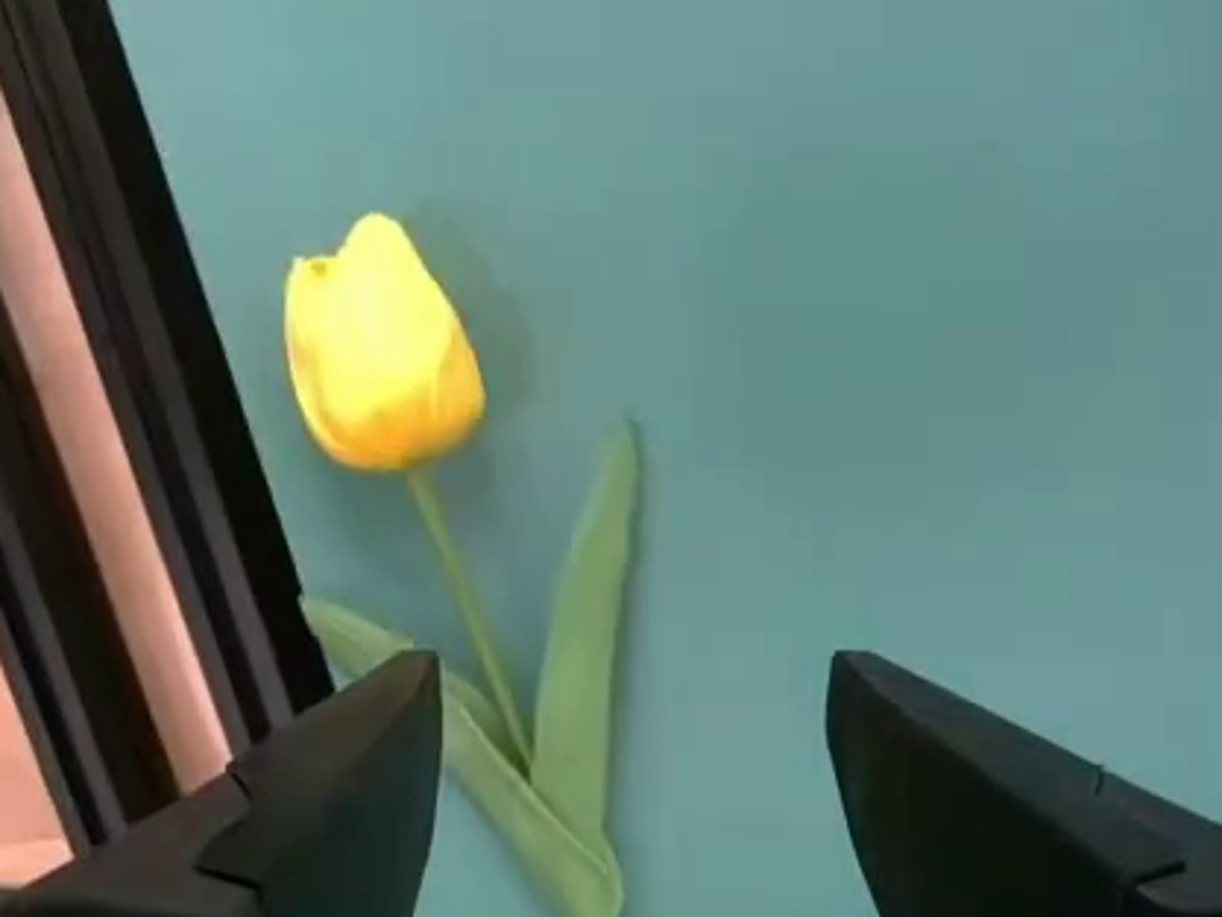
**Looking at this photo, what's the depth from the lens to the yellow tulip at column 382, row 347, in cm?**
19.7 cm.

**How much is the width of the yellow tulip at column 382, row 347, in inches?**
1.5 in.

